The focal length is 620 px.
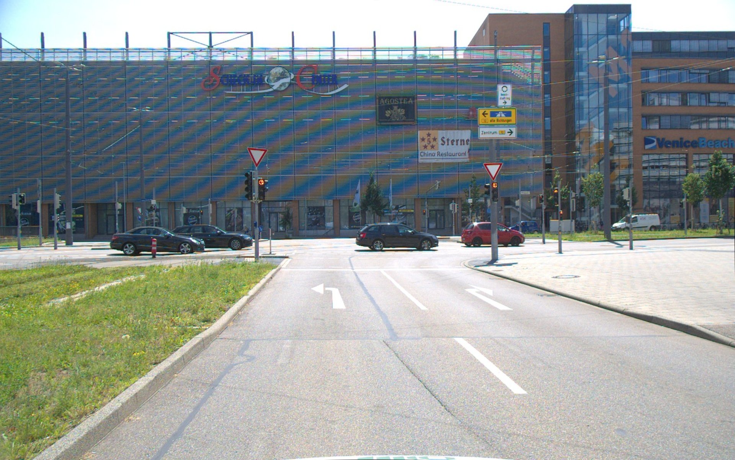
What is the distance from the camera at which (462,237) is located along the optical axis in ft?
125

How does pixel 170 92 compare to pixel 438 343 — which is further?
pixel 170 92

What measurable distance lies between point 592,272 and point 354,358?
12.8 m

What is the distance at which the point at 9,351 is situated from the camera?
7.11 metres

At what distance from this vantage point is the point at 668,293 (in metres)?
12.8

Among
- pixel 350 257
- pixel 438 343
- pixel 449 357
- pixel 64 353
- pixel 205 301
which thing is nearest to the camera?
pixel 64 353

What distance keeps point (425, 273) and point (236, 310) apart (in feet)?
33.1

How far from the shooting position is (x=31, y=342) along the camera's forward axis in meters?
7.85

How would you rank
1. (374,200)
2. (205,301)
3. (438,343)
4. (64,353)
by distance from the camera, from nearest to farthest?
(64,353), (438,343), (205,301), (374,200)

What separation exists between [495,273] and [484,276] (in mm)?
919

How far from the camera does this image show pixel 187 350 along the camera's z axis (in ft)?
23.2

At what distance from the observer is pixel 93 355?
6.92 meters

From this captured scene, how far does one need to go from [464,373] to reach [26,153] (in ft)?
283

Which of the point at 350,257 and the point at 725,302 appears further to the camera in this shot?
the point at 350,257

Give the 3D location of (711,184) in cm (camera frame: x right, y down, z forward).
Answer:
(2543, -295, 4647)

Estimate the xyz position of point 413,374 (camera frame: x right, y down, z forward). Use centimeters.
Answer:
(42, 149, 653)

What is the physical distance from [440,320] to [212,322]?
373cm

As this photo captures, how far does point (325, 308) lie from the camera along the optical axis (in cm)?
1174

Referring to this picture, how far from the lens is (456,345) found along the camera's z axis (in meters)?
8.17

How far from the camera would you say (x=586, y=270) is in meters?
18.9

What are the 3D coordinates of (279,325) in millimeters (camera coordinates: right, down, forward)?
(-1461, 1470, 9593)

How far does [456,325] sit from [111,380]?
566cm
